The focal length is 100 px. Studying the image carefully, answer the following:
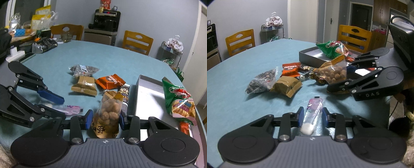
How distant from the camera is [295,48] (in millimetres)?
449

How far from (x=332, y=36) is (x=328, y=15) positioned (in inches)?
31.12

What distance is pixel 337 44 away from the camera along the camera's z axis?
31.4 centimetres

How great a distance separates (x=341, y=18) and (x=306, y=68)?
3520mm

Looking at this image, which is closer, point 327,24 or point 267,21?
point 267,21

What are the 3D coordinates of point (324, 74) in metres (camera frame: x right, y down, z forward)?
(0.028, -0.028, 0.217)

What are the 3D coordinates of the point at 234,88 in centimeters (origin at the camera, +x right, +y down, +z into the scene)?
(-22.0, 0.5, 20.8)

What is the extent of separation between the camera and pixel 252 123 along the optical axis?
0.073 meters

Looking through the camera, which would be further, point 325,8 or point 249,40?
point 325,8

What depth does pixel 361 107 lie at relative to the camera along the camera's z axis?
0.188 metres

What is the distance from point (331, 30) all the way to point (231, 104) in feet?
11.374

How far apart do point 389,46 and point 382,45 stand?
24.9 centimetres

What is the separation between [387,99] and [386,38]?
318.0 cm

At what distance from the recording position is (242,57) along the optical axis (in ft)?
1.255

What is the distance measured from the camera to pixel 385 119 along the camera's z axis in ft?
0.522

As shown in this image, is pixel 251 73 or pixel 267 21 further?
pixel 267 21

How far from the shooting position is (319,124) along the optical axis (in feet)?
0.495

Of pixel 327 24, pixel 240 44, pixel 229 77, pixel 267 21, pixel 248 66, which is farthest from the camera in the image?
pixel 327 24

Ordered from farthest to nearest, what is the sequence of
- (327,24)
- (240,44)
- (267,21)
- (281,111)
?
1. (327,24)
2. (267,21)
3. (240,44)
4. (281,111)

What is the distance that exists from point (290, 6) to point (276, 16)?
59.9cm

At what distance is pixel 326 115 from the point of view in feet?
0.348

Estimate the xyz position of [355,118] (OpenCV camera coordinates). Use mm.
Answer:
(45, 32, 86)

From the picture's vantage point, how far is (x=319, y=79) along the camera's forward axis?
0.237m
